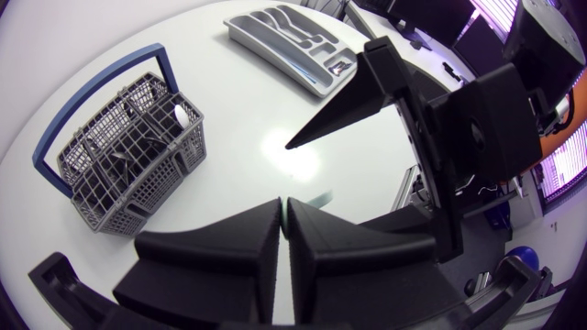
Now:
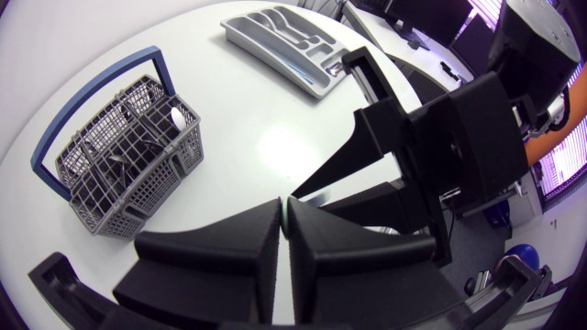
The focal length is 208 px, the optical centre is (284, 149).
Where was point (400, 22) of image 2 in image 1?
[402, 22]
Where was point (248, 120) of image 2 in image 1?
[250, 119]
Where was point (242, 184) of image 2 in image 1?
[245, 183]
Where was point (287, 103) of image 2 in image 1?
[290, 102]
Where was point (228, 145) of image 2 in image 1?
[231, 143]
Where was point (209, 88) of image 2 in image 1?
[212, 86]
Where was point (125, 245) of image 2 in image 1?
[126, 242]
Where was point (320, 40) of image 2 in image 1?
[323, 39]
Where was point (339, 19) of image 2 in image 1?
[342, 19]
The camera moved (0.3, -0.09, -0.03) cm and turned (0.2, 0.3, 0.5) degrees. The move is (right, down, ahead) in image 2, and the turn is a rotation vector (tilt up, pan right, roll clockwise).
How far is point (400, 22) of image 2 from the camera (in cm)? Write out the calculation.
Same point in image 1: (402, 22)
Lens distortion: too large to triangulate
Depth by eye ≈ 117.8 cm
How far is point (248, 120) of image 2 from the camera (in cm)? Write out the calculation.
Same point in image 1: (250, 119)
Lens distortion: small
Without the rotation = (250, 119) rotated by (-0.2, -0.3, -0.5) degrees = (249, 120)
Parallax in x = 249 − 248 = 1 px, too small to triangulate
Depth by eye ≈ 42.3 cm
